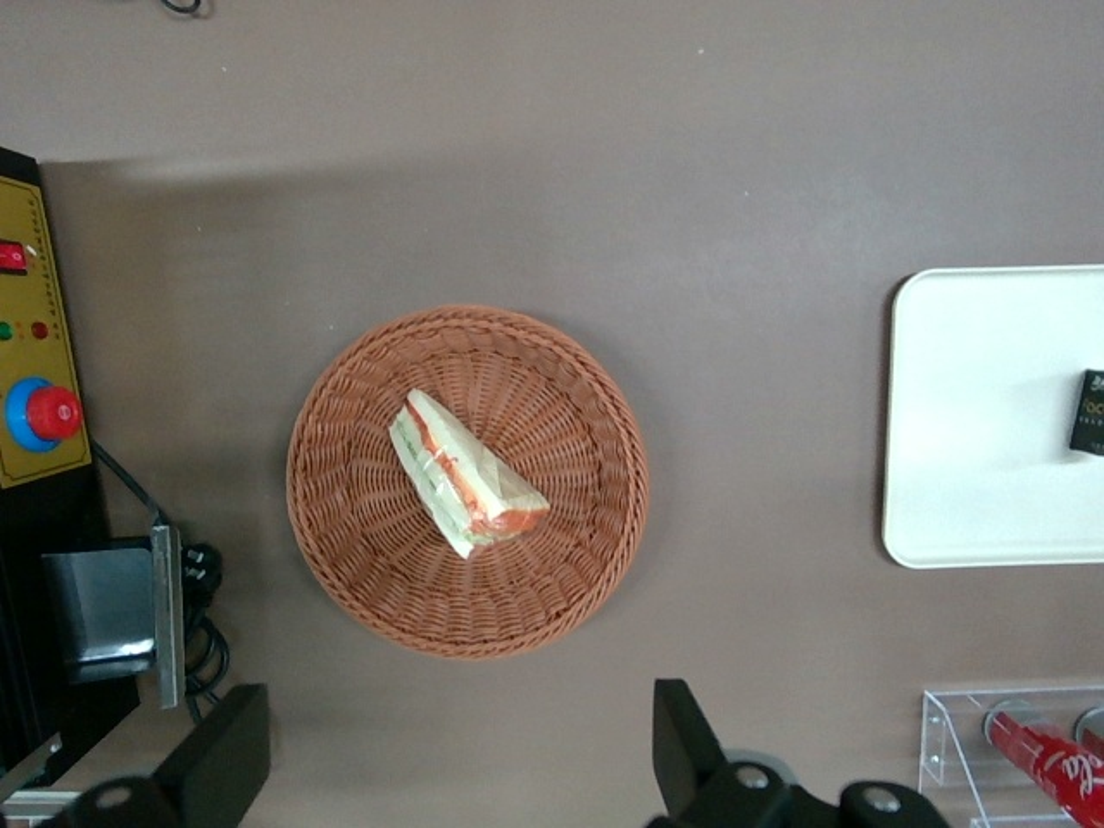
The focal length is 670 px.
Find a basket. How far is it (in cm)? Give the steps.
Location: (330, 537)
Opposite edges: (287, 482), (647, 482)
Size in pixels = 647 - 287 = 360 px
Actual size ~ 29.1 cm
Distance from the camera = focal length * actual size / size in pixels = 670 * 29.1 / 360 = 54.2 cm
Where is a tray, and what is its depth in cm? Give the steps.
Location: (984, 414)
Opposite edges: (992, 268), (992, 566)
Size in pixels = 566 - 268 = 298 px
Actual size ~ 26.8 cm
Distance from the camera = focal length * actual size / size in pixels = 670 * 26.8 / 298 = 60.3 cm
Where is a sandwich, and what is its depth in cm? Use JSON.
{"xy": [464, 475], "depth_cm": 49.0}
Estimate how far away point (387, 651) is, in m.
0.618
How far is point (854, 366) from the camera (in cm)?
58.3
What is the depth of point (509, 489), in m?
0.513
